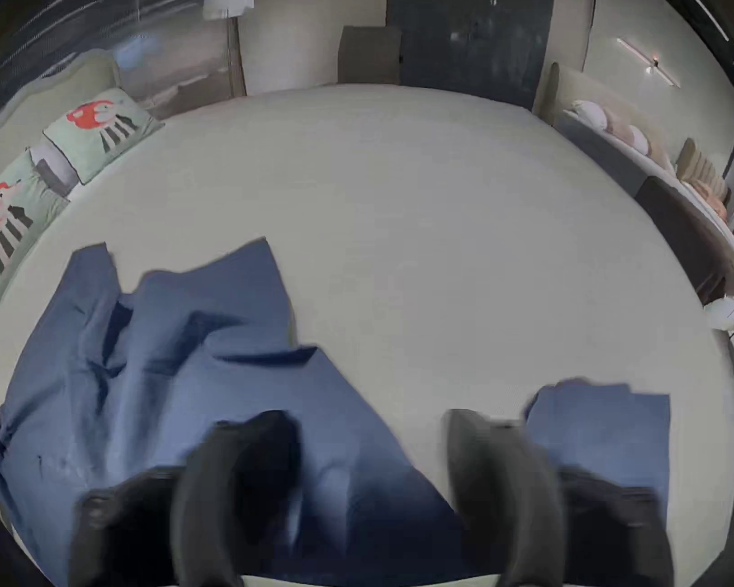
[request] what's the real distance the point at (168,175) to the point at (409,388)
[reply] 45.0 centimeters
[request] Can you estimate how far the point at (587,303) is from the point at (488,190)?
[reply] 15.4 centimeters
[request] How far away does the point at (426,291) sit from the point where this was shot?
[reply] 15.6 centimeters
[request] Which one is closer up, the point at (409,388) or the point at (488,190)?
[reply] the point at (409,388)
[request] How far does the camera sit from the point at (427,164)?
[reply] 27.0 centimeters
